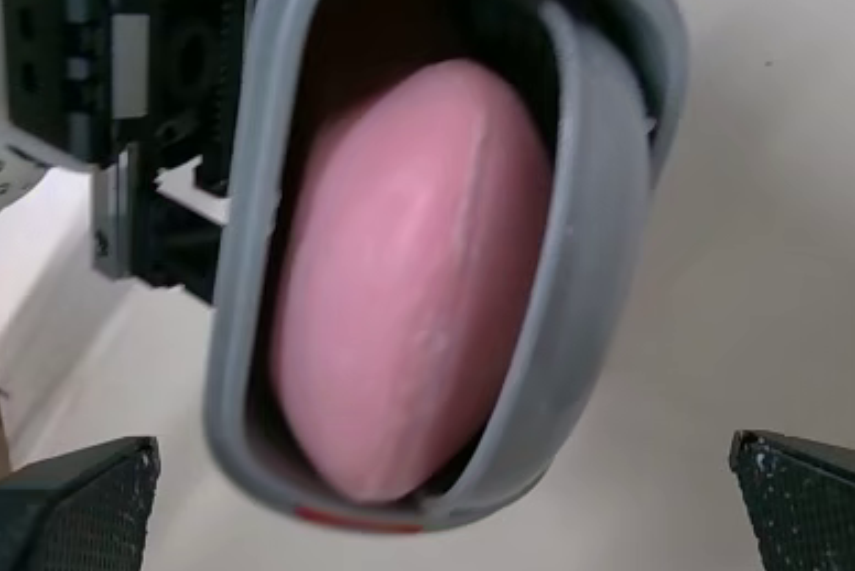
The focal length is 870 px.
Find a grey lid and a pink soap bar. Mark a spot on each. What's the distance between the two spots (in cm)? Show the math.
Grey lid: pixel (618, 93), depth ~ 8.2 cm
Pink soap bar: pixel (428, 186), depth ~ 7.7 cm
Difference across the image ~ 2.1 cm
Depth difference = 8.2 - 7.7 = 0.5 cm
Straight-line distance = sqrt(difference across the image**2 + depth difference**2) = sqrt(2.1**2 + 0.5**2) = 2.2 cm
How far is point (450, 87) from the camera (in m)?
0.080
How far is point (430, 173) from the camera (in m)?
0.077
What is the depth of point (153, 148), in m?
0.177
